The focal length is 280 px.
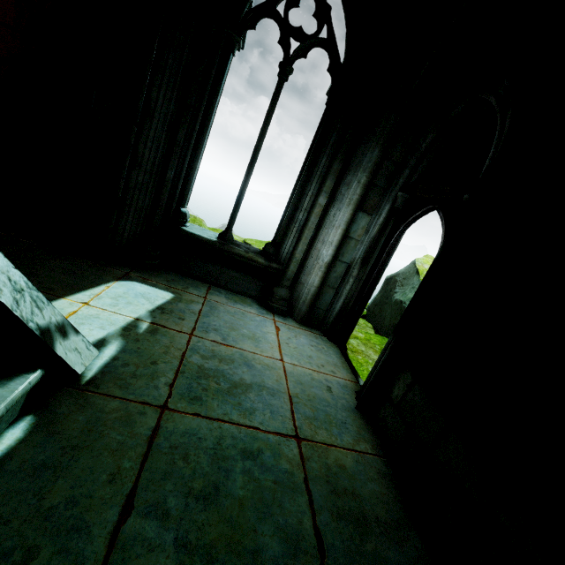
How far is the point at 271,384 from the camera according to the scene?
287cm

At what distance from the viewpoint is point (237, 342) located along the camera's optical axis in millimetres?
3369

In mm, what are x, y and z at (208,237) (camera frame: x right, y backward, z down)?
(-1176, -4508, -711)

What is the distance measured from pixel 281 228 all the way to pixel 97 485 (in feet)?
13.0

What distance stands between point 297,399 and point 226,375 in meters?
0.74

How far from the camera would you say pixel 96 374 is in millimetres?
2131

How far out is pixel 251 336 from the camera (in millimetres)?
3615

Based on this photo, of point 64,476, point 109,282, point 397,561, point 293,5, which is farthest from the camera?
point 293,5

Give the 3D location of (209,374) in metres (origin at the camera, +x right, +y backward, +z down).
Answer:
(-0.68, -2.63, 0.86)

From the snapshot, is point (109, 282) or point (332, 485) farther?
point (109, 282)

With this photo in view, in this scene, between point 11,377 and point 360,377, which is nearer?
point 11,377

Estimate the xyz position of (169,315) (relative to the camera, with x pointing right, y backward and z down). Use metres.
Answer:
(-1.33, -3.31, 0.39)

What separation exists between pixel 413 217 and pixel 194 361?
316cm

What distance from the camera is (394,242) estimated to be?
3.93 m

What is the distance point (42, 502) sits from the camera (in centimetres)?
134

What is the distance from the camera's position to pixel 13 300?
67.9 inches

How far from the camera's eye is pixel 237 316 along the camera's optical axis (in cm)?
400

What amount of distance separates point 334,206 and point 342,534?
12.3 feet

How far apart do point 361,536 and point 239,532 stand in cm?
81

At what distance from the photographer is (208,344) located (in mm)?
3078

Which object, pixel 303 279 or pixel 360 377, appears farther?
pixel 303 279

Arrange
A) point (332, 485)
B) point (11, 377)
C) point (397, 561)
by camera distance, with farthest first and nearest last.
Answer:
point (332, 485) > point (397, 561) > point (11, 377)

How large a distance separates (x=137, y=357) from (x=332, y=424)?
188cm
